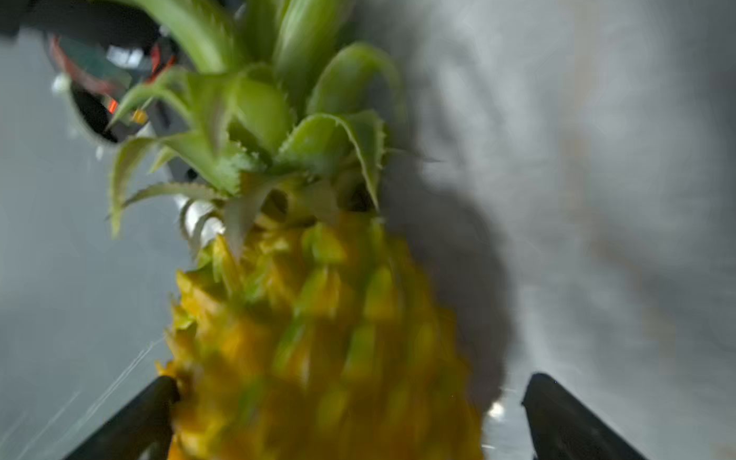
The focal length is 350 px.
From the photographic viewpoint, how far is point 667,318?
0.400 feet

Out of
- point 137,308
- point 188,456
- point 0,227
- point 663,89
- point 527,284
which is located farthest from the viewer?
point 0,227

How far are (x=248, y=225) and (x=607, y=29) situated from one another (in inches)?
5.04

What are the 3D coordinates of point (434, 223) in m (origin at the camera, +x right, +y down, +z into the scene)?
(0.027, -0.003, 0.145)

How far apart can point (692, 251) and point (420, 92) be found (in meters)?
0.10

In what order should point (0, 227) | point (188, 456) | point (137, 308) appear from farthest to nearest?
point (0, 227), point (137, 308), point (188, 456)

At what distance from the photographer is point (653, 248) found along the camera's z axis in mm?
119

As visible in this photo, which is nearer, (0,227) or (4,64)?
(4,64)

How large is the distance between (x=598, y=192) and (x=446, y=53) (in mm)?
71

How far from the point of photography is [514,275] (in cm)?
13.7

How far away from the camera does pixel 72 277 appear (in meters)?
0.25

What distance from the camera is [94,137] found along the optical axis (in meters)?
0.18

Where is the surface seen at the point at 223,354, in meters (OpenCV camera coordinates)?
(-0.037, 0.029, 0.091)

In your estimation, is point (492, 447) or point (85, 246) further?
point (85, 246)

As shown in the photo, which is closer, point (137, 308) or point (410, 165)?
point (410, 165)

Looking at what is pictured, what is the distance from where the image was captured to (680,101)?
10.9 centimetres

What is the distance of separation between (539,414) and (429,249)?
2.59 inches

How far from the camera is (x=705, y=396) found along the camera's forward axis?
12.3cm

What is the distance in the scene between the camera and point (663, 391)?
127 millimetres

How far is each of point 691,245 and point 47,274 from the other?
14.57 inches

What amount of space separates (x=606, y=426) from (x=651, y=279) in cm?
6.6

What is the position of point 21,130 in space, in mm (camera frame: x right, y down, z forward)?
(-246, -66, 238)

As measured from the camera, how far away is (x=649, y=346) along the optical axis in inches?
4.95
